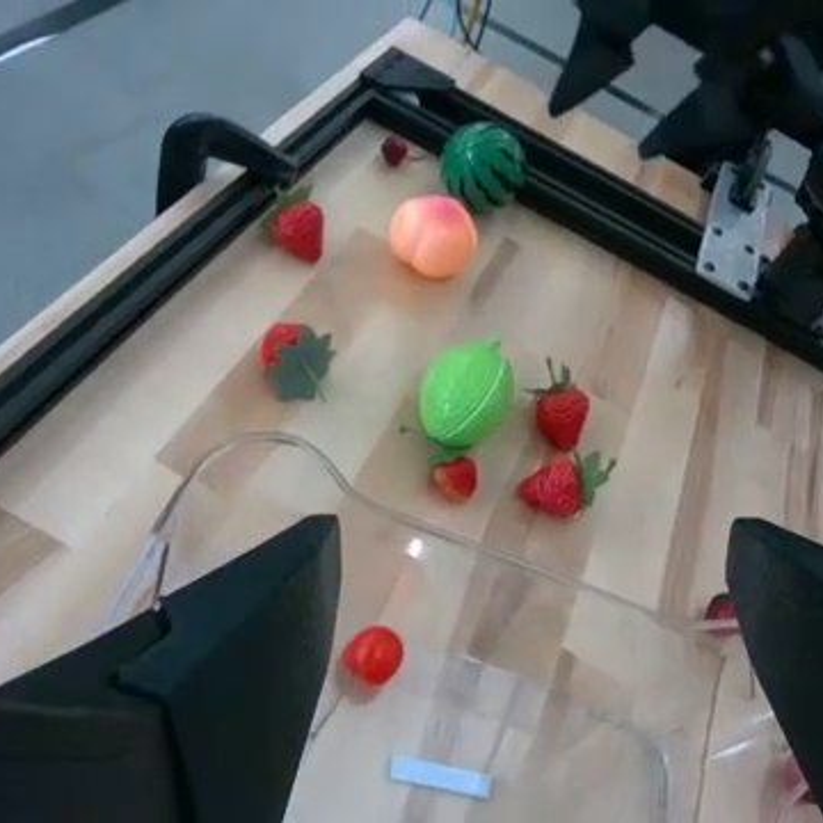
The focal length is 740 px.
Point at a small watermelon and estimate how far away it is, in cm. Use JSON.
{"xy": [481, 163], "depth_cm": 51.7}
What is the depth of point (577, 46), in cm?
39.6
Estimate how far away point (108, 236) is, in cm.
149.8
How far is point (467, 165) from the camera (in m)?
0.52
